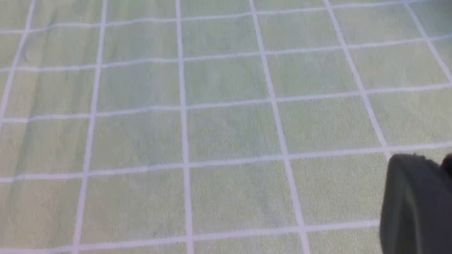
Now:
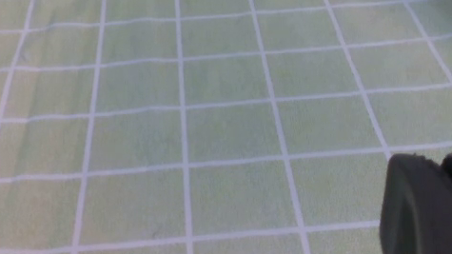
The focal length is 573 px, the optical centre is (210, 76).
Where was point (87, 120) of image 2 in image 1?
[87, 120]
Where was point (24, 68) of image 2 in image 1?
[25, 68]
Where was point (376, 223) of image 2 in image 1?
[376, 222]
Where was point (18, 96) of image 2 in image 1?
[19, 96]
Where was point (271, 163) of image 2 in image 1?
[271, 162]
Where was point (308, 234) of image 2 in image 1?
[308, 233]
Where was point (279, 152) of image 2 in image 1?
[279, 152]
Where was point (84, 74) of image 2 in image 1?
[85, 74]
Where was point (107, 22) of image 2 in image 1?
[107, 22]
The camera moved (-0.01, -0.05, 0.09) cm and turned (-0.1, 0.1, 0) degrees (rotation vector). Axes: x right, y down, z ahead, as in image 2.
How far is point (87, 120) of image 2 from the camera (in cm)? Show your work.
In image 1: (87, 120)
Lens distortion: small
With the camera's turn undone = (87, 120) rotated by (0.1, -0.1, 0) degrees = (86, 119)
Parallax in x = 86 − 87 = -1 px, too small to triangulate
Estimated depth ≈ 30.5 cm
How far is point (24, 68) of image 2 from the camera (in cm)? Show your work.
In image 1: (25, 68)
Lens distortion: small
With the camera's turn undone = (25, 68) rotated by (0.1, -0.1, 0) degrees = (24, 67)
Parallax in y = 67 − 68 = -1 px, too small to triangulate
Estimated depth ≈ 33.8 cm
